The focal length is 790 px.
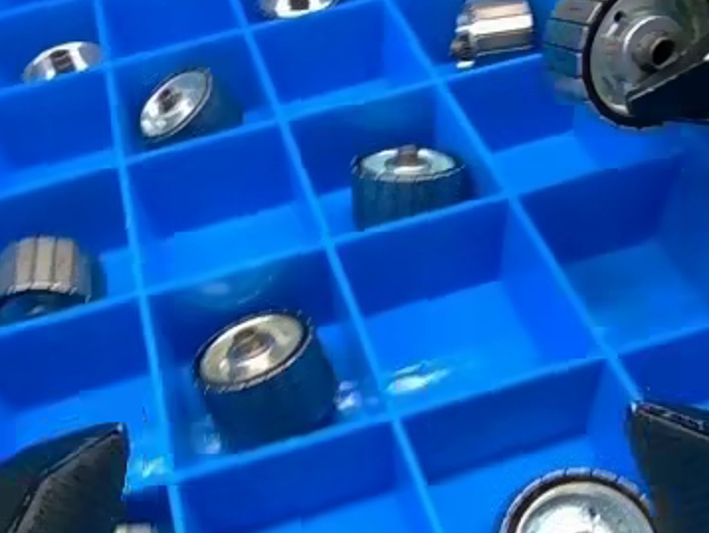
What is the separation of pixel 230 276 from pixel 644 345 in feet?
0.336

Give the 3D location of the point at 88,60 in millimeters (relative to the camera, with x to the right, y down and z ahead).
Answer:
(-95, -73, 279)

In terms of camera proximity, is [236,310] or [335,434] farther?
[236,310]

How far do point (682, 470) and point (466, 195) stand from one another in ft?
0.498

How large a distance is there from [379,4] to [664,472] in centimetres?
21.0

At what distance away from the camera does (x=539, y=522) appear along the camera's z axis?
17.0 cm

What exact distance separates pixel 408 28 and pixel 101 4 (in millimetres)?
110

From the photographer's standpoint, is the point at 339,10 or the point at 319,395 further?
the point at 339,10

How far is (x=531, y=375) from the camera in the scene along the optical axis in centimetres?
17.6

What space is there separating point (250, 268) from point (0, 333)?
65mm

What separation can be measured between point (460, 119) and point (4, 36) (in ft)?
0.552

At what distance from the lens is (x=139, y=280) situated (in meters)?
0.210

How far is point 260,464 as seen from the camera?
0.171 meters

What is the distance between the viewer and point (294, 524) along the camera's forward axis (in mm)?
190

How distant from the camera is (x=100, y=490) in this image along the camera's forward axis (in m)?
0.090

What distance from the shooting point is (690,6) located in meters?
0.187

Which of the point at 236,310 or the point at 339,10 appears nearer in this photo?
the point at 236,310

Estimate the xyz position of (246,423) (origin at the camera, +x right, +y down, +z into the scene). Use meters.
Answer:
(-0.027, 0.039, 0.191)

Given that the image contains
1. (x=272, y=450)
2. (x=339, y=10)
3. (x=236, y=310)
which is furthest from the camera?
(x=339, y=10)

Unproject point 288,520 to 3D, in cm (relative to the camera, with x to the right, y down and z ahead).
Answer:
(-1.6, 6.4, 19.0)

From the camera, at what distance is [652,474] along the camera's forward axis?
10.2 centimetres

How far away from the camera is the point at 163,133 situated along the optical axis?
0.830ft

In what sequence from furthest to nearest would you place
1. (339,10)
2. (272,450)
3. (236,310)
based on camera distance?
(339,10) > (236,310) > (272,450)
